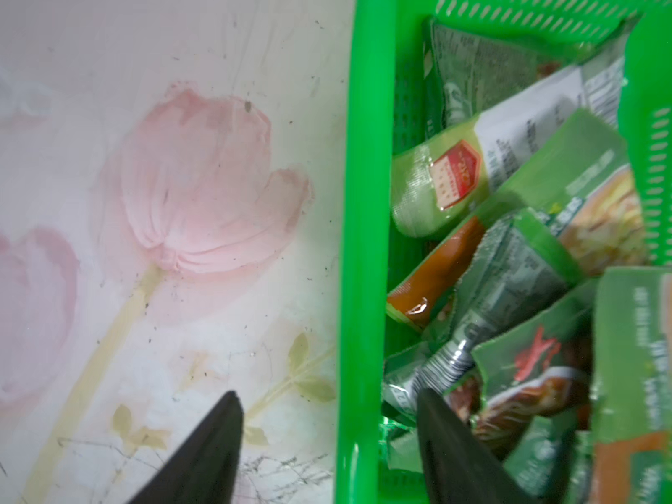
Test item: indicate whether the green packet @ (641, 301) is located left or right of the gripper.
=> right
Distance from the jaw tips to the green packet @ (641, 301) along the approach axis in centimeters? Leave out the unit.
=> 3.5
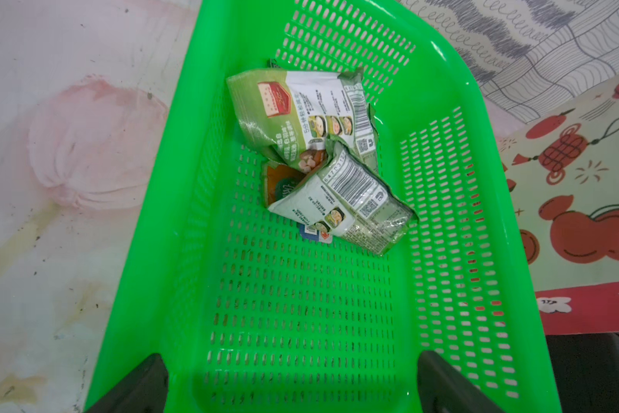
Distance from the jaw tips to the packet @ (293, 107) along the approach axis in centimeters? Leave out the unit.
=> 15.3
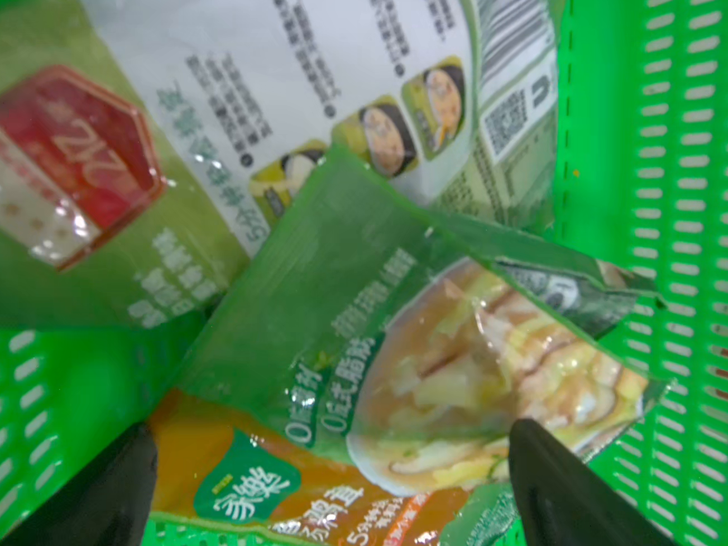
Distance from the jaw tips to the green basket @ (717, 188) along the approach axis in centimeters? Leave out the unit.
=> 5.5
